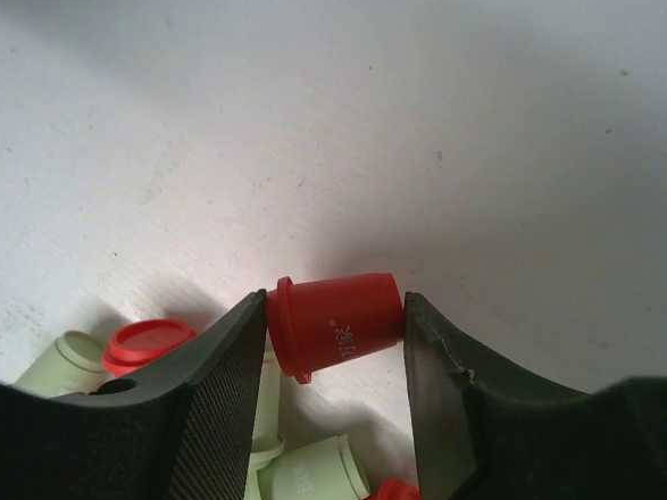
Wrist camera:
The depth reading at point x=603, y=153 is 165 mm.
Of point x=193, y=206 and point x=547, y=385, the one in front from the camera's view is point x=547, y=385.
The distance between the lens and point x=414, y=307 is 126 mm.
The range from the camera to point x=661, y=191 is 162 mm.
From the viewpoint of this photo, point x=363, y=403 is 184 mm away.
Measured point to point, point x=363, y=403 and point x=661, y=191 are 140 mm apart.
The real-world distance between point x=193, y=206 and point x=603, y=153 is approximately 164 mm.
